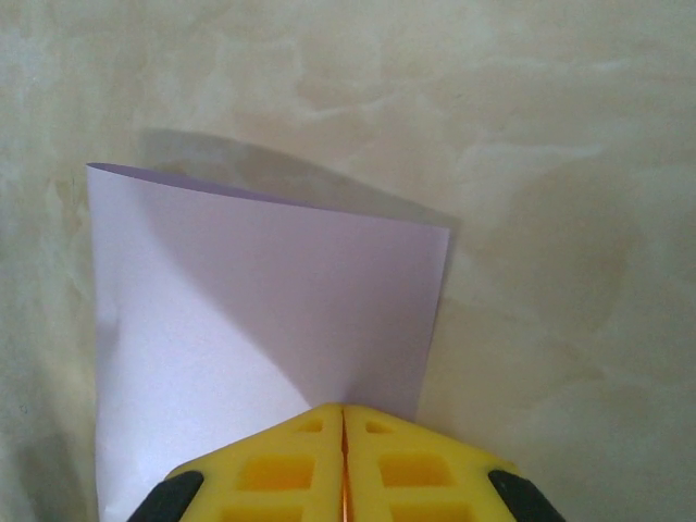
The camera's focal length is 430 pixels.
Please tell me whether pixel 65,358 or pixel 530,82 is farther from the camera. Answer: Pixel 65,358
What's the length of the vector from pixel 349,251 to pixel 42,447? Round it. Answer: 0.17 m
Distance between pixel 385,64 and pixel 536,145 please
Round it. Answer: 0.03 m
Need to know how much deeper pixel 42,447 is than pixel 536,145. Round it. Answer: 0.11 m
